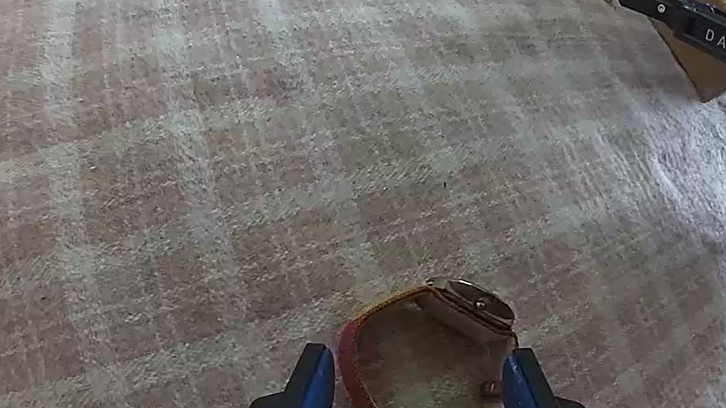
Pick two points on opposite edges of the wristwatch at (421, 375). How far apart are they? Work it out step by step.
Actual span ≈ 5.9 cm
Opposite edges: (351, 404), (517, 337)
Span in pixels = √((517 - 351)² + (404 - 337)²) = 179 px
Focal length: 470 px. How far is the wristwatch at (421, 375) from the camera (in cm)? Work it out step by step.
Depth = focal length · actual span / span in pixels = 470 · 5.9 / 179 = 15.5 cm
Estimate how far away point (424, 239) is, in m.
0.175
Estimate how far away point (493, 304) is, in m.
0.154
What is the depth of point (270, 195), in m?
0.158
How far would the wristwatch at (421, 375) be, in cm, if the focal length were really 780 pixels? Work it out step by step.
Depth = focal length · actual span / span in pixels = 780 · 5.9 / 179 = 25.7 cm
